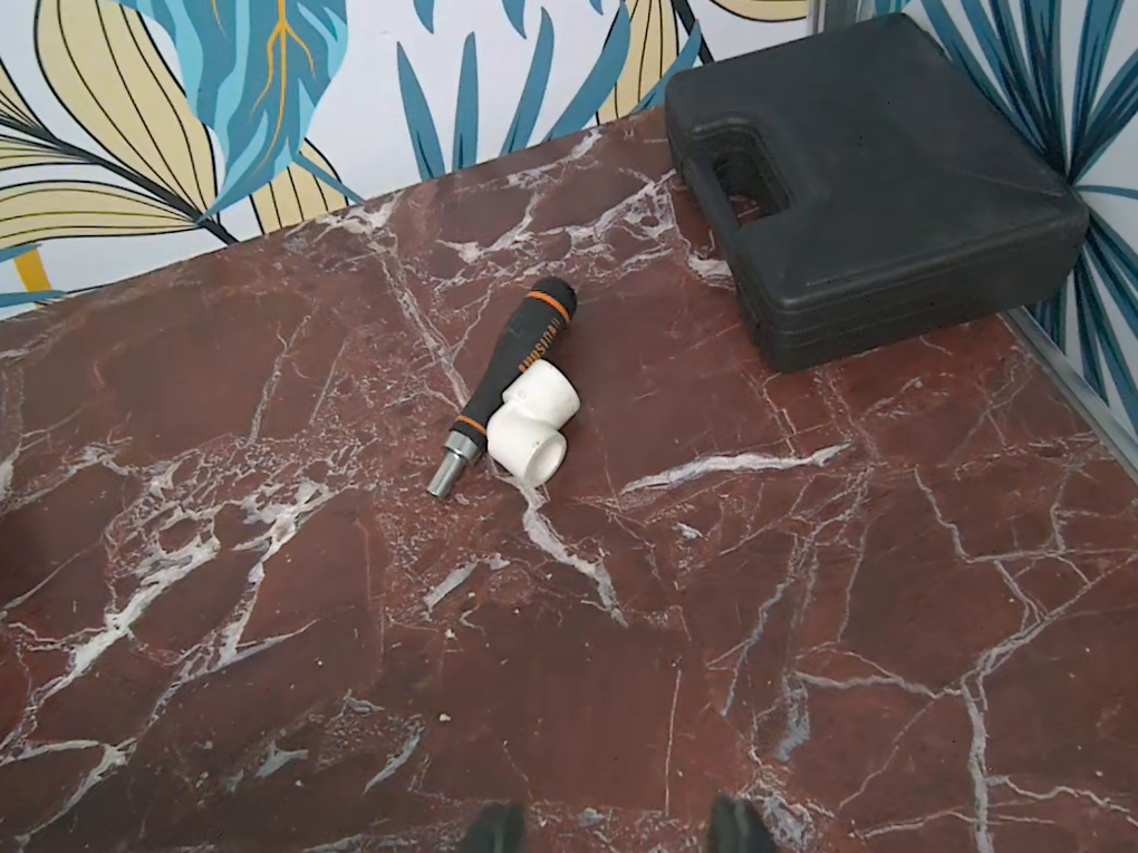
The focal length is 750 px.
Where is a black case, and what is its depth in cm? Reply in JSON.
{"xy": [894, 220], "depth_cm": 43.0}
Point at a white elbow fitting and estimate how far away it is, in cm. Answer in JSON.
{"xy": [522, 429], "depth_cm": 42.8}
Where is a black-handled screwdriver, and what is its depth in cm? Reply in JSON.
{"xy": [537, 322], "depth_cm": 47.3}
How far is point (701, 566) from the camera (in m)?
0.402
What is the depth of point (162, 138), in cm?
56.8
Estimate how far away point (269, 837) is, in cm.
35.8
